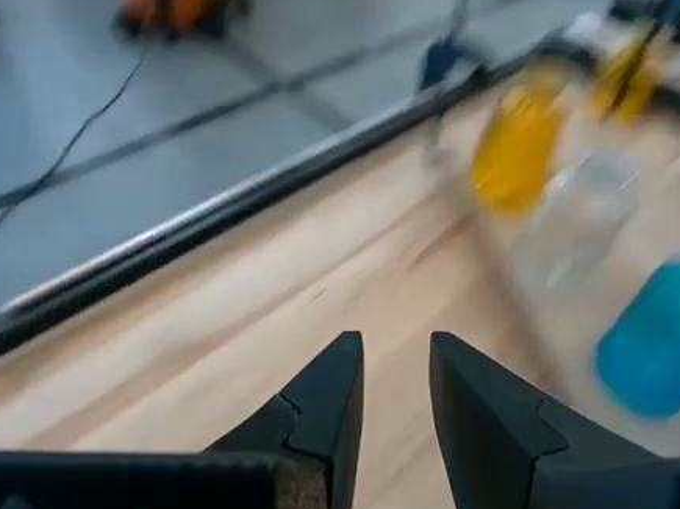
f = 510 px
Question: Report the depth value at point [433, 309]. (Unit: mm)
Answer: 415 mm

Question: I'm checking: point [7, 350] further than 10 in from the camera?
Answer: Yes

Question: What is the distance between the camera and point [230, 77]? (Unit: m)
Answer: 2.261 m

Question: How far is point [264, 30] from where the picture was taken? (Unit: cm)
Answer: 258.4 cm

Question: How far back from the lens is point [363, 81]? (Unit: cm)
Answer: 230.6 cm

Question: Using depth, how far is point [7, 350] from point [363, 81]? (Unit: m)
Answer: 2.146 m

